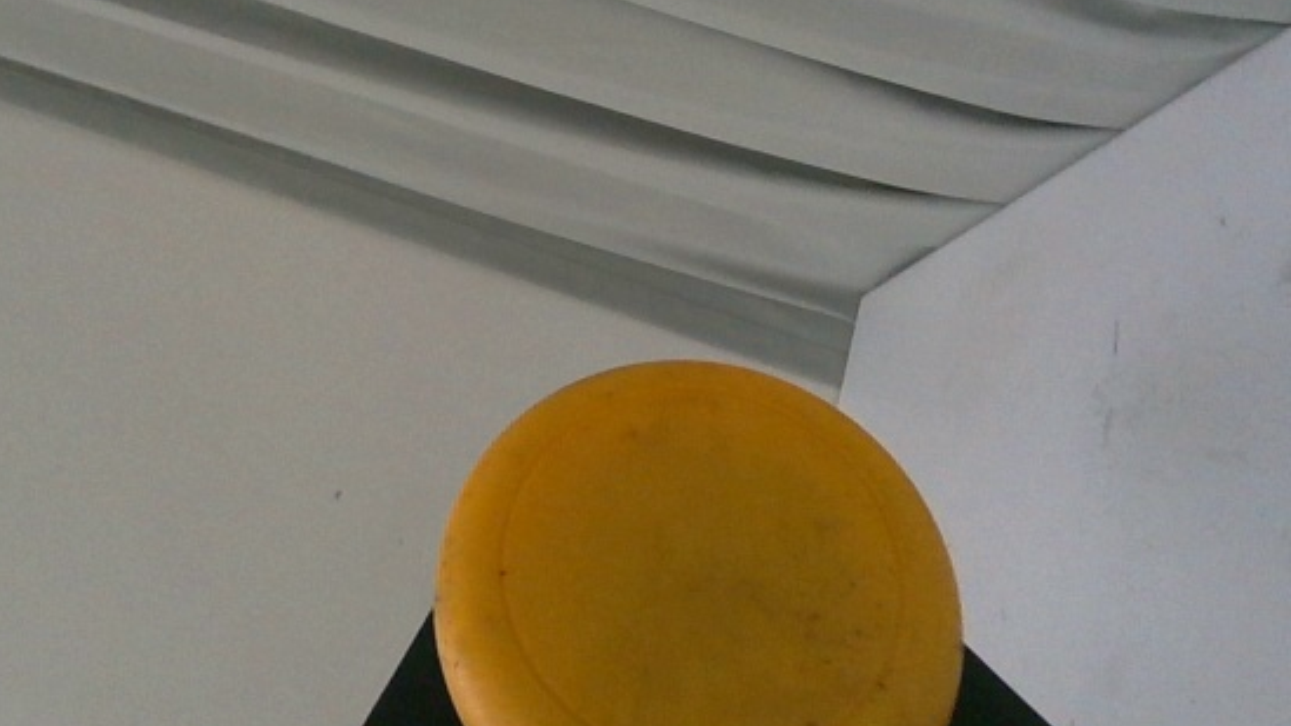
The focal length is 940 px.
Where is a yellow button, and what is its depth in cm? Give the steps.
Pixel: (697, 619)
Opposite edges: (436, 613), (958, 613)
Size in pixels = 958 - 436 = 522 px
True size ≈ 3.7 cm
Distance = focal length · true size / size in pixels = 940 · 3.7 / 522 = 6.7 cm
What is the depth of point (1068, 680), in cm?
45.9
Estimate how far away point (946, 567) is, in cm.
6.9
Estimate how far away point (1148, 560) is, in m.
0.432
